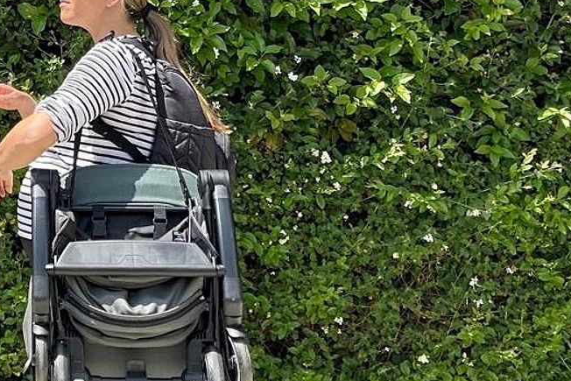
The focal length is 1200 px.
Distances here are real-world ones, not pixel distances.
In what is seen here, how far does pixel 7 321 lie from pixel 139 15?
1.34 metres

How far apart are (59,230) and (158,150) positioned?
45 cm

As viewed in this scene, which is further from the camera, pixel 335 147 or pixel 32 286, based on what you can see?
pixel 335 147

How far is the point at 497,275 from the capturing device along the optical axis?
4.39 meters

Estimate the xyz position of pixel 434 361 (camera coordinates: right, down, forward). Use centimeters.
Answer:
(54, 62, 441)

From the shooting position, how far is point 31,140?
297cm

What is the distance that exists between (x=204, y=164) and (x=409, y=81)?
1.14 metres

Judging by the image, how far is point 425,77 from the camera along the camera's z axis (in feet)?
13.9

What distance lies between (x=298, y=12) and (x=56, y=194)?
137 cm

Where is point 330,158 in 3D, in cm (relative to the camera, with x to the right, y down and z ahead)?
(16, -11, 426)

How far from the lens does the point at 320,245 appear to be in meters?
4.27

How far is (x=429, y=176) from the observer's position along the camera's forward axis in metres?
4.30

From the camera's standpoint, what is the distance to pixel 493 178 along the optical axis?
433 cm

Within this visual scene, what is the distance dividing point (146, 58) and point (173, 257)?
2.09 feet

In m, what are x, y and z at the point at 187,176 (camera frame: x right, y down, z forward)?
(-0.26, -0.04, 3.20)

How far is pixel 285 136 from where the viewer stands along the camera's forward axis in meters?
4.26

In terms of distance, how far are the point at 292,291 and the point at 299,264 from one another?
3.9 inches

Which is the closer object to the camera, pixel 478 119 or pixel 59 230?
pixel 59 230

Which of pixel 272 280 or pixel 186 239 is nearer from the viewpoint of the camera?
pixel 186 239

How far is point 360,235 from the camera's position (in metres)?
4.28

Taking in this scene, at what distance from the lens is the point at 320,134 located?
14.0 ft
